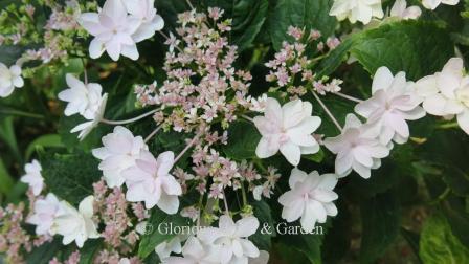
**Could you tell me how far apart the white sterile floret at (391,106) and the green leaf at (396,49) really are? I need it in cm.**
~4.6 cm.

**Depth of the green leaf at (396,49) from the viewer? I need it in cm.**
~52.9 cm.

**How wide is the white sterile floret at (391,106) where the fingers would close on it? I need it in cm.**
~4.2 cm.

**In this picture, how far from the camera is the white sterile floret at (391,106)? I need it in cm.**
~50.0 cm.

